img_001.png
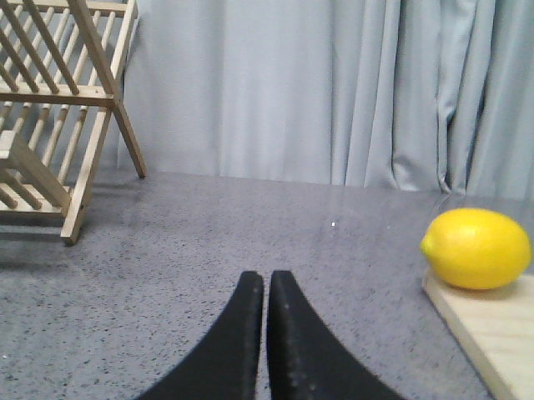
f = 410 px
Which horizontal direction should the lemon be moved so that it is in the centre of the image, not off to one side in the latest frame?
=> left
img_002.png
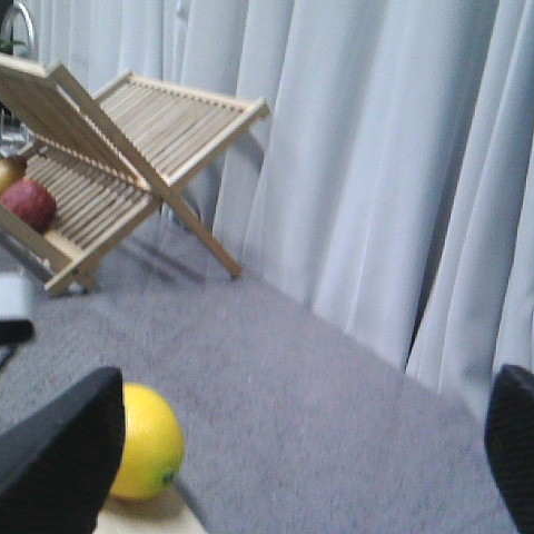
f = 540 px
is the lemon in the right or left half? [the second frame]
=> left
